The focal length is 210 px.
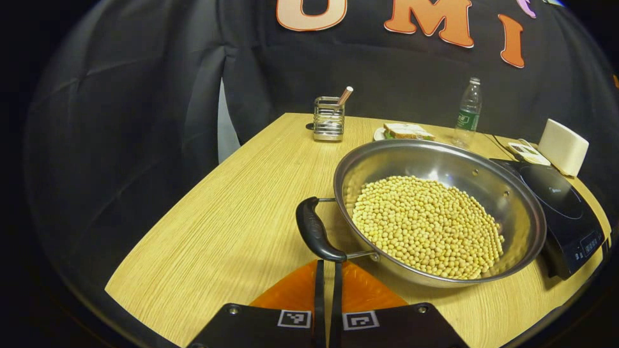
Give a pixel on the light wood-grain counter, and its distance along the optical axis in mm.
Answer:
[223,235], 221 mm

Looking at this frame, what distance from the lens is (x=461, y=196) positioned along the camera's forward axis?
0.258 m

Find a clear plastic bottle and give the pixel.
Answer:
(468, 112)

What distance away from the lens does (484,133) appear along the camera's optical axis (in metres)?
0.573

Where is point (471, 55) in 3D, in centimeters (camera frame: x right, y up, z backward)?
(55.8, 46.1, -41.7)

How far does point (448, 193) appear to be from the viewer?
0.269 metres

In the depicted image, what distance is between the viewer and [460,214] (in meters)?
0.224

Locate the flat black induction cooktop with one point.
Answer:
(562, 210)

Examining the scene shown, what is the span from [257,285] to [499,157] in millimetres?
652

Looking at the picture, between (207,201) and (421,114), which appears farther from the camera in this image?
(421,114)

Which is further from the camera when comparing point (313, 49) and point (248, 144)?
point (313, 49)

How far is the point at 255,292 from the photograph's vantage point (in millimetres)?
157

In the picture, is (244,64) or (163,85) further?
(244,64)

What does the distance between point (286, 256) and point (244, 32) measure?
0.859 meters

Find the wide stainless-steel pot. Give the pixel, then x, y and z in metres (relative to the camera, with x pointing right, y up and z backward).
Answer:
(440, 210), at (0.181, -0.061, -0.238)

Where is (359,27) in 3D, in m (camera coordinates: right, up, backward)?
(0.157, 0.561, -0.503)

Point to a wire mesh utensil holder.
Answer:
(328, 118)

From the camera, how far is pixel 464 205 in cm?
23.8

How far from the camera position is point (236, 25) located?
559 mm

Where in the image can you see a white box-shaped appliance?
(563, 146)

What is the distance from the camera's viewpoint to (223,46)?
586mm

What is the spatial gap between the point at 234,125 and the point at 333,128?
504 mm

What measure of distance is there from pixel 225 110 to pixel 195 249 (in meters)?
0.688
